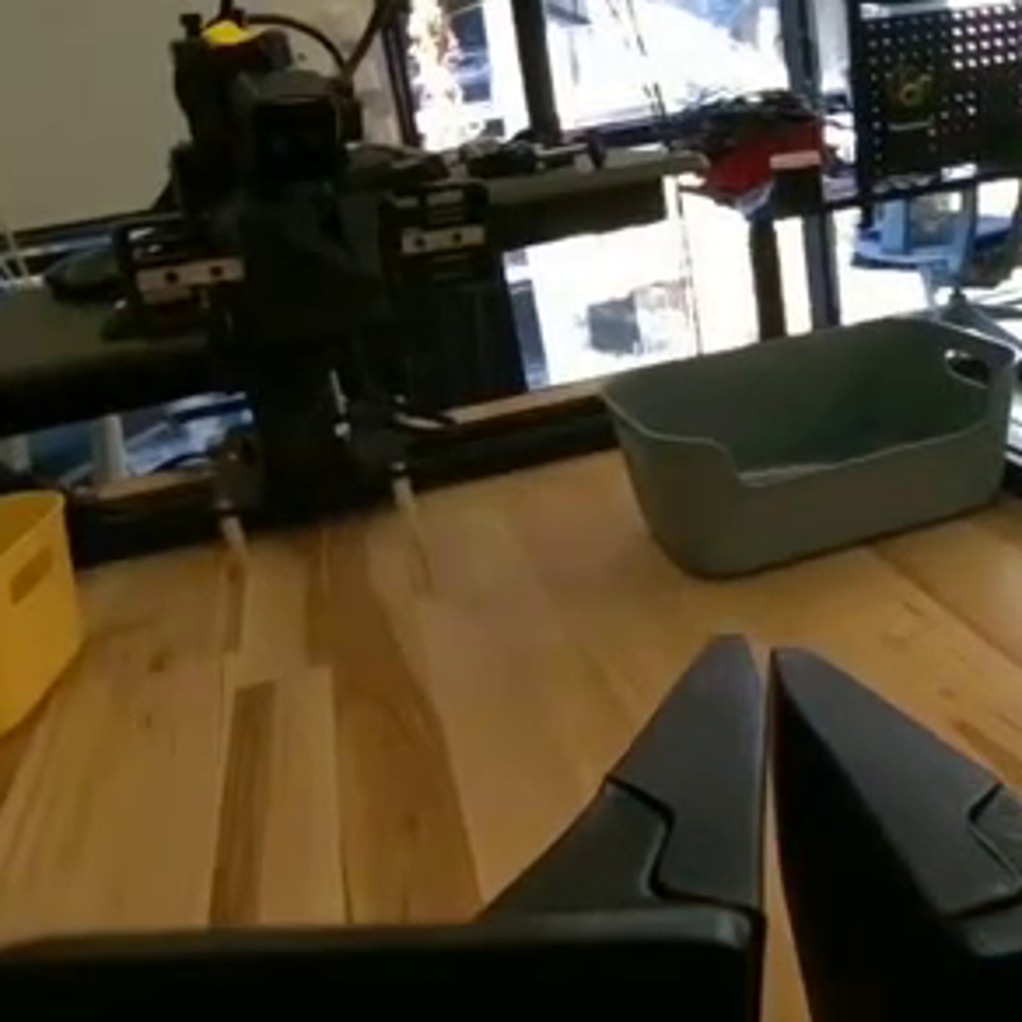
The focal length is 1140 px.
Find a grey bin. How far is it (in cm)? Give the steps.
Position in the image: (754, 495)
Edge pixels: (635, 483), (1012, 405)
Apparent size = √((1012 - 635)² + (483 - 405)²) = 385 px
True size ≈ 19.6 cm
Depth = focal length × true size / apparent size = 1140 × 19.6 / 385 = 58.0 cm
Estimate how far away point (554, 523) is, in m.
0.67
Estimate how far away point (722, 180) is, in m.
2.67
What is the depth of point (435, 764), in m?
0.44
